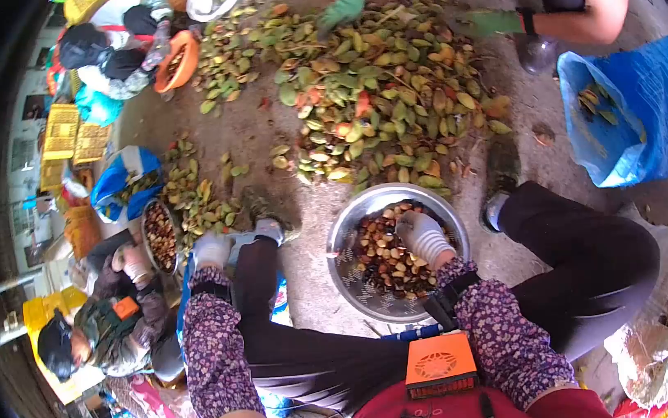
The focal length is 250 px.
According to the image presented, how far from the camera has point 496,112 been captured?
0.524 m

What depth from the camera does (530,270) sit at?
1.766 ft

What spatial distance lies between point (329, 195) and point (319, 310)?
38.2 centimetres

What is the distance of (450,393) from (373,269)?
1.564 ft

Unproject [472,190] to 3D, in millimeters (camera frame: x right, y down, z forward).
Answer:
(359, -53, 586)

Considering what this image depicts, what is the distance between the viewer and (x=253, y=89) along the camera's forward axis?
788mm

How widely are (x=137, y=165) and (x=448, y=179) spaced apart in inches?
50.67

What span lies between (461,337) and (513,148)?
1.581ft

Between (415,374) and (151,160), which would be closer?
(415,374)

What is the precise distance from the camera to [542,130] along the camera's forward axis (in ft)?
1.588

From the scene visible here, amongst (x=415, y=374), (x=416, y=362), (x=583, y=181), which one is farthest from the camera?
(x=583, y=181)

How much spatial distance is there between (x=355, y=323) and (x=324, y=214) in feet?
1.202

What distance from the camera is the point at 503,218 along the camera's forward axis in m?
0.457

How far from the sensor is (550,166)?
0.486 meters

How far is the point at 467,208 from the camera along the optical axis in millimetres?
591

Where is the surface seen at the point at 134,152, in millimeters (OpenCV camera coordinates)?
(-968, -287, 911)

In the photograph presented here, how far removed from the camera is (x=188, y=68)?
83.7 cm

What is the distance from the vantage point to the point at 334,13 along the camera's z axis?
1.671 feet

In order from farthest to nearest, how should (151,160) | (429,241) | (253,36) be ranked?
(151,160) → (253,36) → (429,241)

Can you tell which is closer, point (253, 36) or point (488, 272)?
point (488, 272)

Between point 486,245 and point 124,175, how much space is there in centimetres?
147.6

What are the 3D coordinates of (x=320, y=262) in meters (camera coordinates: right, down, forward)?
(-0.042, 0.164, 0.763)

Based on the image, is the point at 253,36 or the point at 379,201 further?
the point at 253,36
